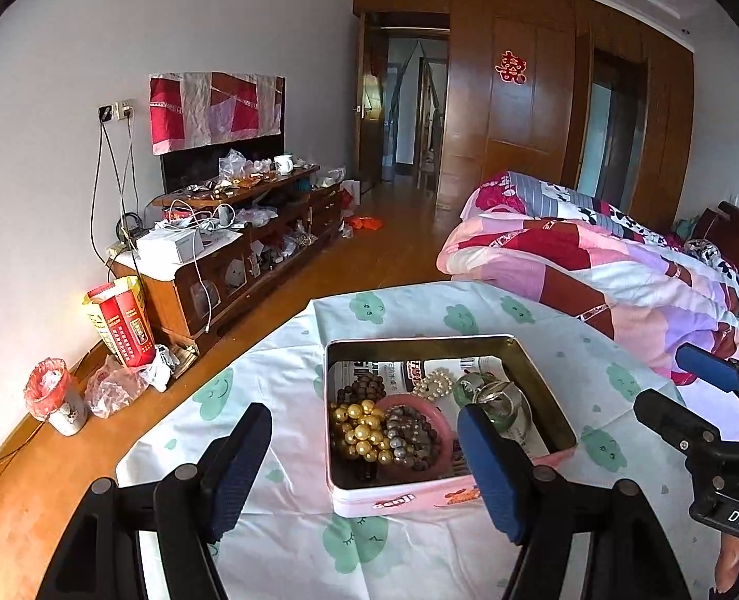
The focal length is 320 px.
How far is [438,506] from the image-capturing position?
7.77 inches

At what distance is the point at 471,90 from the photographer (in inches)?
94.29

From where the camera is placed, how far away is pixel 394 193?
11.706 ft

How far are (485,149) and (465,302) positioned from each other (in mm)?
2823

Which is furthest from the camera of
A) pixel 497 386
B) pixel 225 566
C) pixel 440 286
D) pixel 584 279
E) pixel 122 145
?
pixel 122 145

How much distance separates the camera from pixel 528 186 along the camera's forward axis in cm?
136.9

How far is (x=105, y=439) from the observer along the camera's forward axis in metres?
0.728

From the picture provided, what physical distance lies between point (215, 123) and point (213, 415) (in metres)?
1.445

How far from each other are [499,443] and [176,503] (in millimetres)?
91

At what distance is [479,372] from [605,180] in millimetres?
3848

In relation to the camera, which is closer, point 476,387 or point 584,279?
point 476,387

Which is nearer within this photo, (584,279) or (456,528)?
(456,528)

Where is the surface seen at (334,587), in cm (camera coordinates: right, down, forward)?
(-2.1, 18.2, 14.1)

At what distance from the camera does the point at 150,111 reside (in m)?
0.860

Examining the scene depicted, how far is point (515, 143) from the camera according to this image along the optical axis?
2501 mm

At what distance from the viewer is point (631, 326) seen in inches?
19.82

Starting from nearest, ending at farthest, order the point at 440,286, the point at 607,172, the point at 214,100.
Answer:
the point at 440,286, the point at 214,100, the point at 607,172

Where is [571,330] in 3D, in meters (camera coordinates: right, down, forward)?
(0.286, 0.038, 0.386)

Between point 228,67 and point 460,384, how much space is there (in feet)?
6.122

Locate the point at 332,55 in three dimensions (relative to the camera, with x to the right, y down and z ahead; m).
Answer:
(-0.302, -2.107, 2.129)

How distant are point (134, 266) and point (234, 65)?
1.224 metres

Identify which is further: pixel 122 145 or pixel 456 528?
pixel 122 145

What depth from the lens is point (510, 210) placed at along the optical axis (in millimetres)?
1139
